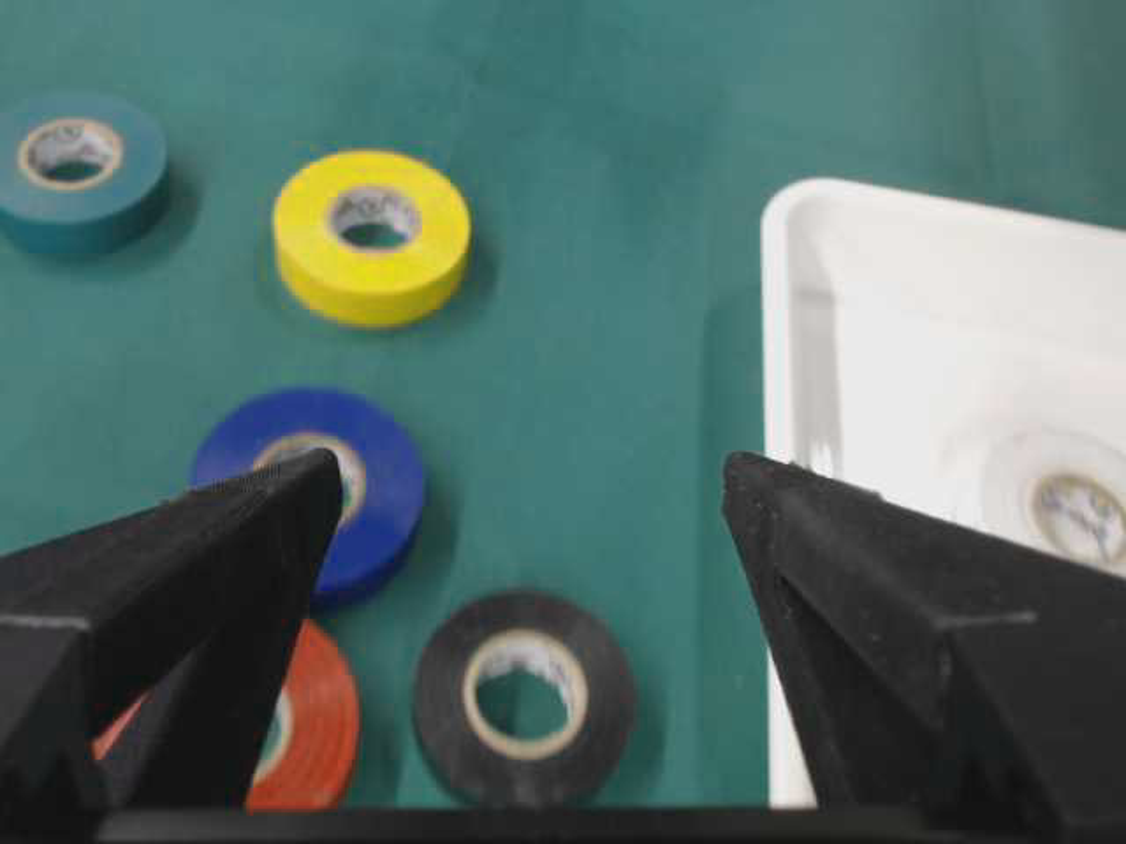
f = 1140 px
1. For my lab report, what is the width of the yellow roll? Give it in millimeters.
Roughly 71mm.
